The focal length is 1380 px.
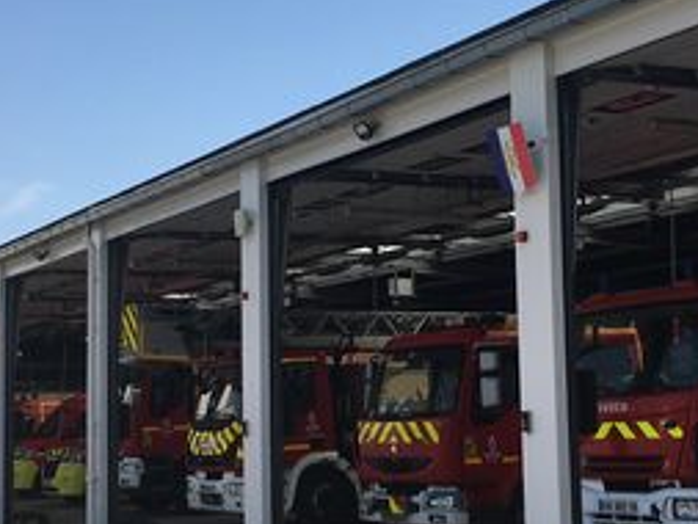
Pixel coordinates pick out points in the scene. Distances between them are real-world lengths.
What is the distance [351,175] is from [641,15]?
510 cm

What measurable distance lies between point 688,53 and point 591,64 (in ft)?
2.29

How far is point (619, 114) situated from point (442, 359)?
518 centimetres

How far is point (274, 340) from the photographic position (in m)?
13.1

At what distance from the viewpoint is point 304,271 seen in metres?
21.4

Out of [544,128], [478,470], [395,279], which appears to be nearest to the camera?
[544,128]

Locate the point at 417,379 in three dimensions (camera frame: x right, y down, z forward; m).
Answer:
(0.80, 1.36, 15.92)

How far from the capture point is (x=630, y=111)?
11.2 m

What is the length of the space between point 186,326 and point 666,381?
39.5 ft

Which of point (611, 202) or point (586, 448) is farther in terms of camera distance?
point (611, 202)

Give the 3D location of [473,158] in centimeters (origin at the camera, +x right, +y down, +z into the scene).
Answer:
(120, -100, 1329)

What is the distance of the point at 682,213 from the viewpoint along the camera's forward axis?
1590cm

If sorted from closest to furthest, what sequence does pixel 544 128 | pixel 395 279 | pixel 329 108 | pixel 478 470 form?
pixel 544 128 → pixel 329 108 → pixel 478 470 → pixel 395 279

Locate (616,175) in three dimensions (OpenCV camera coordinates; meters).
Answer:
(2.70, -0.88, 13.98)

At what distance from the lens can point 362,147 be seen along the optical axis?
38.7ft

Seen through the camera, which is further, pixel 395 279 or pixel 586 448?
pixel 395 279

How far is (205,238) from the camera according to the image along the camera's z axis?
59.9ft

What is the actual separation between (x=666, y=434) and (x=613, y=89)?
2.93 m

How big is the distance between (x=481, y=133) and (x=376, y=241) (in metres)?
6.69

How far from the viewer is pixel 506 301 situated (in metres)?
23.6

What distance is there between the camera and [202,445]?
19977 millimetres

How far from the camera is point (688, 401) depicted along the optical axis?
37.3ft
